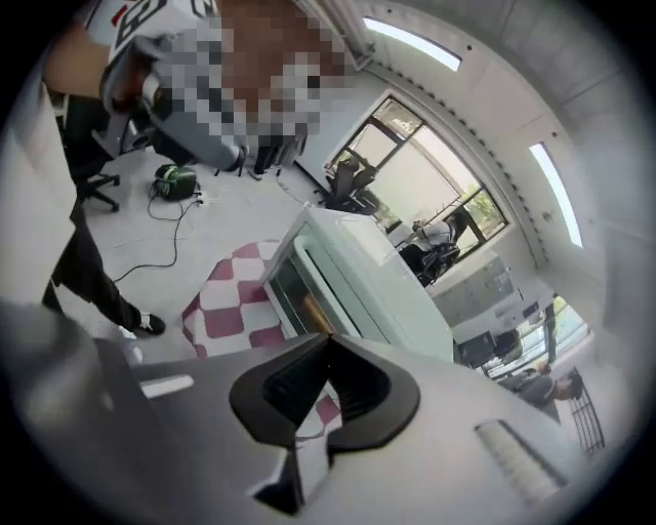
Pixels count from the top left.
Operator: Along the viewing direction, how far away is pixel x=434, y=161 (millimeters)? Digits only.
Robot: 2320
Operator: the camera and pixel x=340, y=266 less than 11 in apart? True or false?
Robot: True
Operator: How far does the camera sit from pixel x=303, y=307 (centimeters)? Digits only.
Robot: 32.7
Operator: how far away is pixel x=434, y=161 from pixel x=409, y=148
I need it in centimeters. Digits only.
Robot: 53.9
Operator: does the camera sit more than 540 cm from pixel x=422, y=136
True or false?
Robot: False
